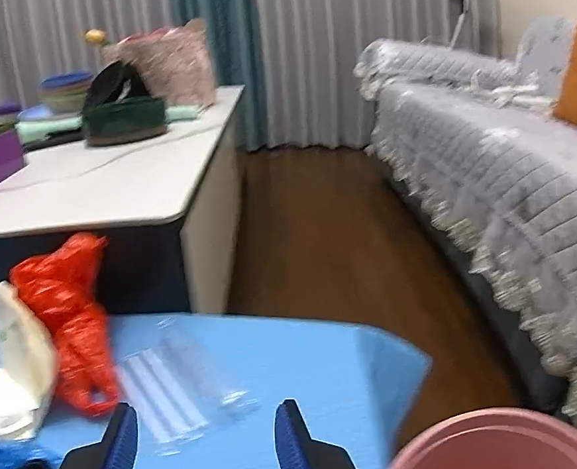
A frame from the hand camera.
Question: Report the depth value at the spot at pixel <254, 214>. (Unit: m) Format: JSON
Answer: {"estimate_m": 1.35}

Question: What distance is the spot at pixel <433, 132> from the camera at? (Unit: m) Format: JSON
Answer: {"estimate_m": 1.02}

Question: What is the distance between the camera and the spot at pixel <38, 71>? (Unit: m) Format: JSON
Answer: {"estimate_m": 1.82}

Question: Find the depth of the spot at pixel <256, 9>. (Unit: m) Format: JSON
Answer: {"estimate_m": 1.83}

Question: If you measured from the camera, would the spot at pixel <146, 362> or the spot at pixel <250, 302> be closer? Format: JSON
Answer: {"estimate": "spot at pixel <146, 362>"}

Question: How far off is the spot at pixel <305, 47> from whoever took this picture? (Unit: m) Format: JSON
Answer: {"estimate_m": 1.94}

